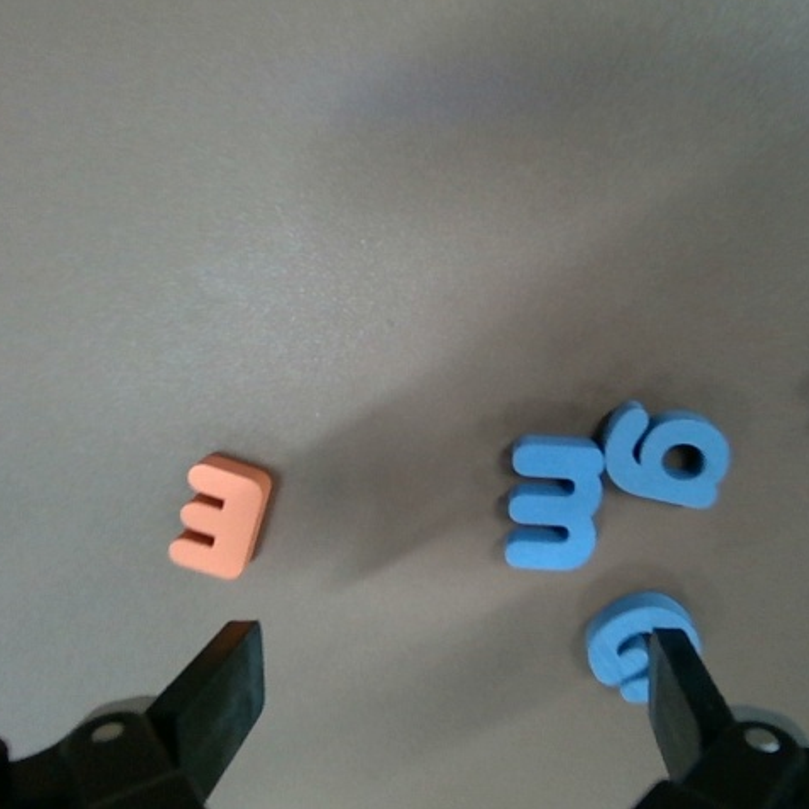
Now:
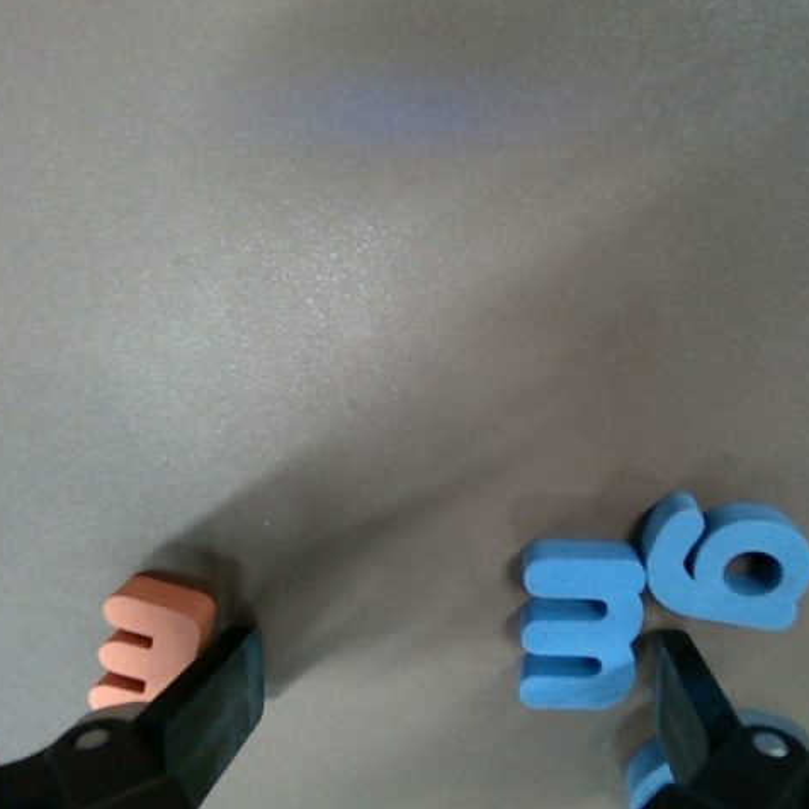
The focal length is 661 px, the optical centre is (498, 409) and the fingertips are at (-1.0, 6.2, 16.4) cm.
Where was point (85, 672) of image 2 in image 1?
[165, 532]
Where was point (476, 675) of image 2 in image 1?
[473, 543]
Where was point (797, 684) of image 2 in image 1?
[718, 557]
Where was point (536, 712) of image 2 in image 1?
[518, 574]
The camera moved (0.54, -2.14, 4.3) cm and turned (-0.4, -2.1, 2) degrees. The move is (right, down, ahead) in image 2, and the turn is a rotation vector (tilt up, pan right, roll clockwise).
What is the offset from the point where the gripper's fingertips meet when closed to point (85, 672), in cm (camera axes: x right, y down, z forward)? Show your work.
Same point in image 1: (165, 532)
Lens distortion: small
Corrected for the turn = (165, 532) rotated by (0.4, 2.1, -2) degrees = (200, 536)
Parallax in y = 536 - 672 = -136 px
Pixels from centre = 536 - 409 = 127 px
Depth = (focal length * move down - pixels from centre * move ahead) / parallax = (661 * (-2.14) - 127 * 4.3) / (-136) = (-1414.54 - 546.1) / (-136) = -1960.64 / (-136) = 14.4 cm
Right of the camera = (x - centre x) * depth / focal length = (85 - 498) * 14.4 / 661 = -9.0 cm
Down from the camera = (y - centre y) * depth / focal length = (672 - 409) * 14.4 / 661 = 5.7 cm
From the fingertips = (right, down, depth) - fingertips = (-9.0, 5.7, 14.4) - (-1.0, 6.2, 16.4) = (-8.0, -0.5, -2.0) cm
If I closed now, would that point be between the fingertips? no
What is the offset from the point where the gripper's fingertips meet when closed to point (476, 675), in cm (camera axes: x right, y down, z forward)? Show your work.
Same point in image 1: (473, 543)
Lens distortion: small
Corrected for the turn = (473, 543) rotated by (0.4, 2.1, -2) degrees = (502, 538)
Parallax in y = 538 - 675 = -137 px
Pixels from centre = 538 - 409 = 129 px
Depth = (focal length * move down - pixels from centre * move ahead) / parallax = (661 * (-2.14) - 129 * 4.3) / (-137) = (-1414.54 - 554.7) / (-137) = -1969.24 / (-137) = 14.4 cm
Right of the camera = (x - centre x) * depth / focal length = (476 - 498) * 14.4 / 661 = -0.5 cm
Down from the camera = (y - centre y) * depth / focal length = (675 - 409) * 14.4 / 661 = 5.8 cm
From the fingertips = (right, down, depth) - fingertips = (-0.5, 5.8, 14.4) - (-1.0, 6.2, 16.4) = (0.5, -0.4, -2.0) cm
If I closed now, would that point be between the fingertips? yes
